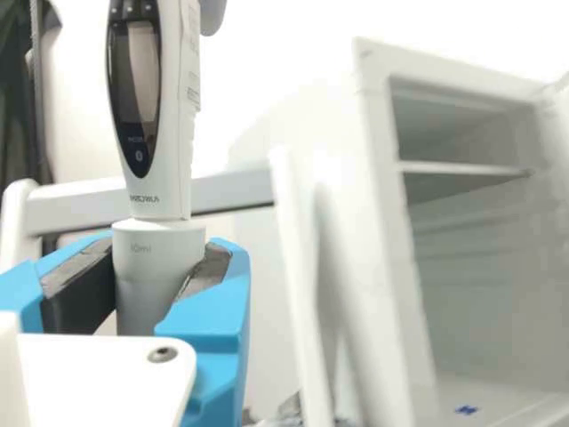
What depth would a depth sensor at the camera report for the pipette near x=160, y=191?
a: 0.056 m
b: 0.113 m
b
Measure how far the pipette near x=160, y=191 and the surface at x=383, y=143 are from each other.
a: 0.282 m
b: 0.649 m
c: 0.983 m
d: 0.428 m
a
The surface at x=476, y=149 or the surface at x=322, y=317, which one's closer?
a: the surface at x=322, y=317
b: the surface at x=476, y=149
a
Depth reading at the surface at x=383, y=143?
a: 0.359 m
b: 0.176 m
a
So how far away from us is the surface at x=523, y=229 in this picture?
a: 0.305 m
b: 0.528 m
b
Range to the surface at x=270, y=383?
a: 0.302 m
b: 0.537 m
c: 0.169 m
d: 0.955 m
b
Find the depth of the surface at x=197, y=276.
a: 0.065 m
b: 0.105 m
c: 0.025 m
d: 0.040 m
b
